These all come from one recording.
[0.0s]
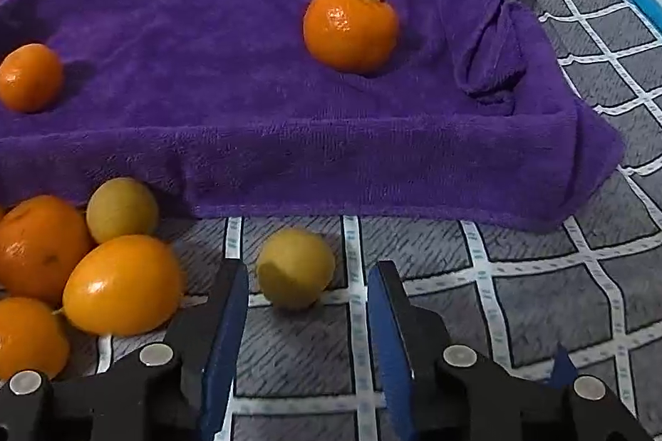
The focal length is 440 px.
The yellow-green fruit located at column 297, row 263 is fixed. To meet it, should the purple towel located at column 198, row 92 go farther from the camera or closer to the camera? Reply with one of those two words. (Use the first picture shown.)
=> closer
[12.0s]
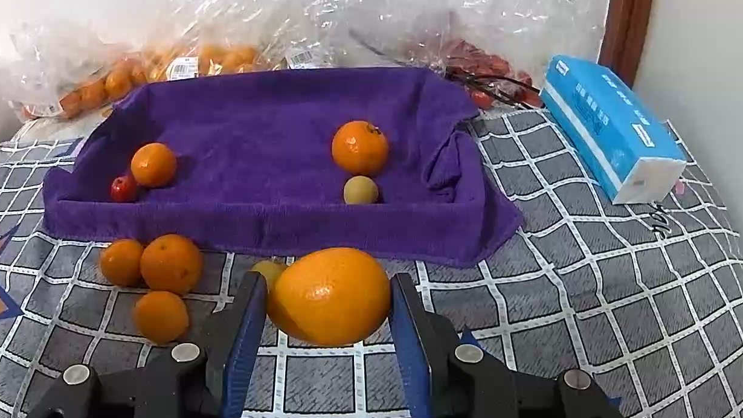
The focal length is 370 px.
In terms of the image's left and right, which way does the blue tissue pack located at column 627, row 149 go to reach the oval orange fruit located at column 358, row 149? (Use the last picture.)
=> left
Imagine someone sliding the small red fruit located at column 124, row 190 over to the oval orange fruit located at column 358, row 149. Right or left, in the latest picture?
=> right
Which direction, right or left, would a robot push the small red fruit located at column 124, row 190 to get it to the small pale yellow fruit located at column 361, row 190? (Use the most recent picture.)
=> right
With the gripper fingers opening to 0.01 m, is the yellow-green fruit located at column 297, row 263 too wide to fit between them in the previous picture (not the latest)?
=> yes
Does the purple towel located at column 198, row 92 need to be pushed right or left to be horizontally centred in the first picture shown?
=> right
